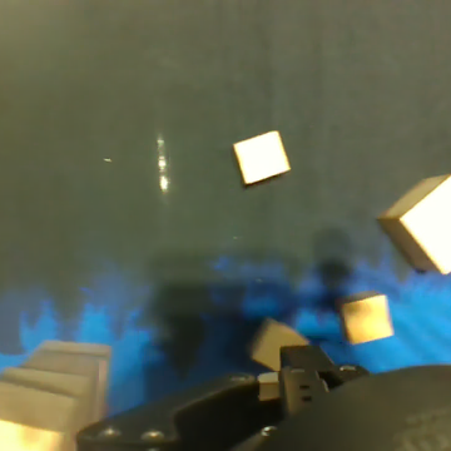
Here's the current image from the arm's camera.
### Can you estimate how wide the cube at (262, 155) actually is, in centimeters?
3.3 centimeters

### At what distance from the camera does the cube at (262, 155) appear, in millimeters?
401 millimeters

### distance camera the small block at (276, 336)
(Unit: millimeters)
403 millimeters

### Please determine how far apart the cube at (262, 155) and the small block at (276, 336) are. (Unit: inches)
5.1 inches

